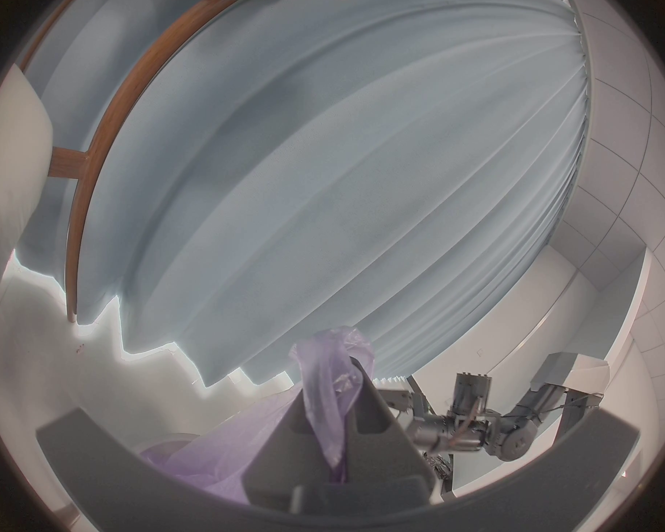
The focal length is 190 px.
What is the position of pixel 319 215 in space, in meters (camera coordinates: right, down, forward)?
(-0.022, -0.087, 0.322)

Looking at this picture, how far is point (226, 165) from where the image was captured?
8.25 inches

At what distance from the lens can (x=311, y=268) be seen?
33.5cm

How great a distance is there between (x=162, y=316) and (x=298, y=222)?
1.054 ft

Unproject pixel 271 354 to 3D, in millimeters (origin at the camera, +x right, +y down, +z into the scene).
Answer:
(-174, 254, 498)

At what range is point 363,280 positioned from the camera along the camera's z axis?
1.450 ft

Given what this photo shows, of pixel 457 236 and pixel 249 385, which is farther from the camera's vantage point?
pixel 249 385

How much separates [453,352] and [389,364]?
50.30 inches

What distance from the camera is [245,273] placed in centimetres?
35.1

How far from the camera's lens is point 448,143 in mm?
269

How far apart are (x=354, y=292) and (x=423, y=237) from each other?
0.690 feet

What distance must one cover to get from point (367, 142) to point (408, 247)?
252mm

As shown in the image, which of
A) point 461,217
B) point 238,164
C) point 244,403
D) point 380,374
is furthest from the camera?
point 380,374

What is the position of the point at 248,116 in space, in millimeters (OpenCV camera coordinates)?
(-117, -207, 205)

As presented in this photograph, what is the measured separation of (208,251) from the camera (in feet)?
0.811

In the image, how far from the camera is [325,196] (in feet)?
1.039

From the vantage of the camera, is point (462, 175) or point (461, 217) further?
point (461, 217)

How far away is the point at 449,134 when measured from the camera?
0.266m

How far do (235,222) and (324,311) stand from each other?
11.91 inches

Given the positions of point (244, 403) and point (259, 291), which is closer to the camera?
point (259, 291)

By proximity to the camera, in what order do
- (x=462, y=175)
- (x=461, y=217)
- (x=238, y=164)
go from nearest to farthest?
(x=238, y=164), (x=462, y=175), (x=461, y=217)

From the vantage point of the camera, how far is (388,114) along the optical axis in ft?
0.741

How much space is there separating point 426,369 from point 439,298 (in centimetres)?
180.4
